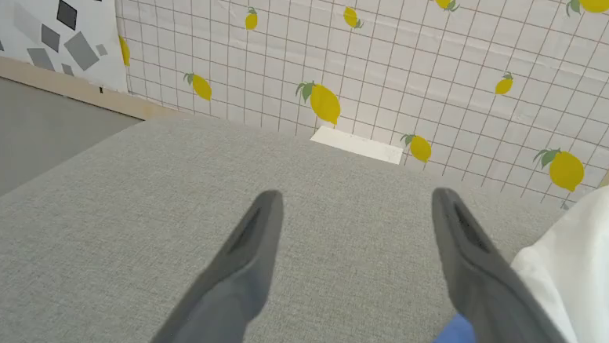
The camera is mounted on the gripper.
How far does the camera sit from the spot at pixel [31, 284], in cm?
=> 25.4
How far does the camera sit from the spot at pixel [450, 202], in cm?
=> 10.3
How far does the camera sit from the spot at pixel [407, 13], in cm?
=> 80.3
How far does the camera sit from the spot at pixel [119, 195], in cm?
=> 34.2
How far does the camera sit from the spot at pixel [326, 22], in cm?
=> 87.0
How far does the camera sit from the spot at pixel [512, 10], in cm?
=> 73.1
